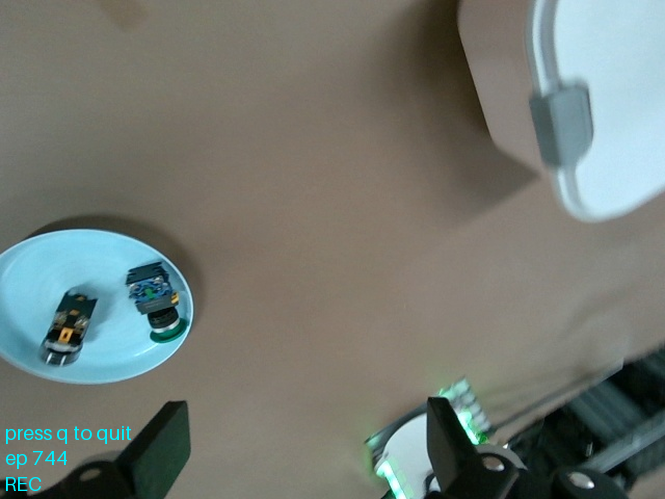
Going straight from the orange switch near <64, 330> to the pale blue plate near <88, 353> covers 2.9 inches.
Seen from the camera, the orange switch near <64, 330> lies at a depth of 14.9 inches.
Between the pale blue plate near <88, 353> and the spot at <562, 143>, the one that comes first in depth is the spot at <562, 143>.
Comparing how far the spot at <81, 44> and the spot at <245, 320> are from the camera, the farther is the spot at <245, 320>.
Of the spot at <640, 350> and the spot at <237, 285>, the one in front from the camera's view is the spot at <237, 285>.
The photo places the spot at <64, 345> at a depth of 15.0 inches.
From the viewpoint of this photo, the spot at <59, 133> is 13.1 inches away.
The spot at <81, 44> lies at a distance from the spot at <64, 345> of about 10.5 inches.
